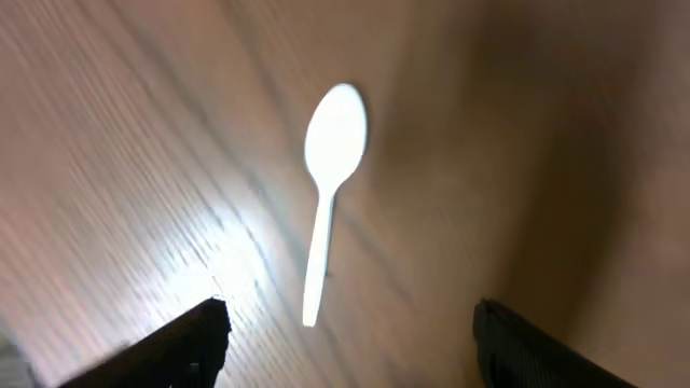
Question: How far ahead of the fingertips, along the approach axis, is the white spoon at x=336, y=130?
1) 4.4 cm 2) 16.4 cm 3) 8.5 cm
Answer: 2

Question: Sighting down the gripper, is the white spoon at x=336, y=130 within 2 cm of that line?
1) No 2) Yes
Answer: 2

